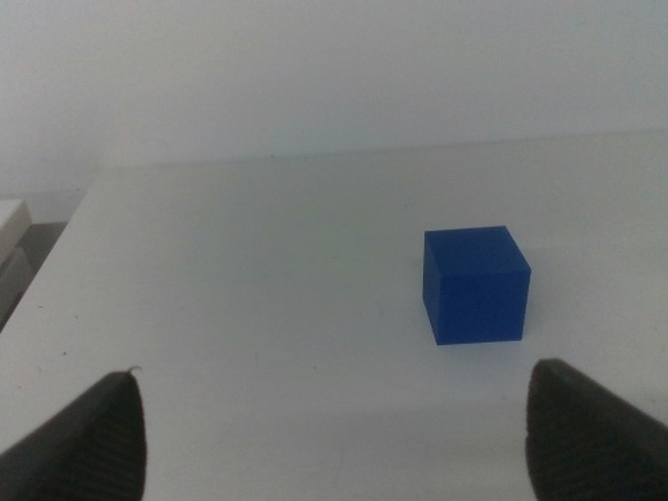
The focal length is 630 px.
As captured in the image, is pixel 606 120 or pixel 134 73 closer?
pixel 134 73

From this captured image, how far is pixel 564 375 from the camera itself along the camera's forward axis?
10.8 centimetres

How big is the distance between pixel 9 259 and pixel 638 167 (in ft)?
1.790

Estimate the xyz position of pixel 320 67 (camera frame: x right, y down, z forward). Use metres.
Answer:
(-0.012, -0.167, 0.575)

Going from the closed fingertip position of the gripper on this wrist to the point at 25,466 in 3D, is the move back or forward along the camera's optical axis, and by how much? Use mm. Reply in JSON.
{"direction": "back", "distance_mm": 37}

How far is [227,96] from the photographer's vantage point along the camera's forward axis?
58.3 centimetres

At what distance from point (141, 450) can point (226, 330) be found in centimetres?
27.8

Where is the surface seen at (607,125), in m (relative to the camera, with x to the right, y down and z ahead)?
(0.265, -0.121, 0.624)

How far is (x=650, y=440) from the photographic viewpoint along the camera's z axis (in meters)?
0.087

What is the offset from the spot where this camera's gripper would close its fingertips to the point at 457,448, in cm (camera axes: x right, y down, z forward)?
(6.0, 6.5, 19.0)

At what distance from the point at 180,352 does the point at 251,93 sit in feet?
0.965

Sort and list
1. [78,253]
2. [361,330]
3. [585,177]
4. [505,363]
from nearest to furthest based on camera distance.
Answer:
1. [505,363]
2. [361,330]
3. [78,253]
4. [585,177]

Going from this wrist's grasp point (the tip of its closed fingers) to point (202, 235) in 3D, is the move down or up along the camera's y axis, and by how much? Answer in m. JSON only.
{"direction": "up", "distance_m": 0.043}

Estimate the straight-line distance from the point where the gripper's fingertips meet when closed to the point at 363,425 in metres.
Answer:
0.214

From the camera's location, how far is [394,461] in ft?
0.999

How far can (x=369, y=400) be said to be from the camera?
0.338 m

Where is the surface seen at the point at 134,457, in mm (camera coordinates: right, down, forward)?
(-36, 37, 112)

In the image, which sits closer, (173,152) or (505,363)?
(505,363)

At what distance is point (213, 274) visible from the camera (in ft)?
1.460

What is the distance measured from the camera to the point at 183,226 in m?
0.508

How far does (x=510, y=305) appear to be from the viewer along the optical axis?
361 millimetres

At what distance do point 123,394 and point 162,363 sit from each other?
10.72 inches

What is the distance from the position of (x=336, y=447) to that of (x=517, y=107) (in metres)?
0.414

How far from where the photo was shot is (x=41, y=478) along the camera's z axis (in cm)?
8.0

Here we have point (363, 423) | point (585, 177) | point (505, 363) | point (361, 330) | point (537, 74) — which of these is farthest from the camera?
point (537, 74)

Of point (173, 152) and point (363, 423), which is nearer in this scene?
point (363, 423)

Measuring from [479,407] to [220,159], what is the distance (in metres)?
0.380
